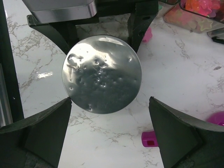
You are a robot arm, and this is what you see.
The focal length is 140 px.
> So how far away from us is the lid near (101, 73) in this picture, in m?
0.14
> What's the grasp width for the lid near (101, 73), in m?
0.08
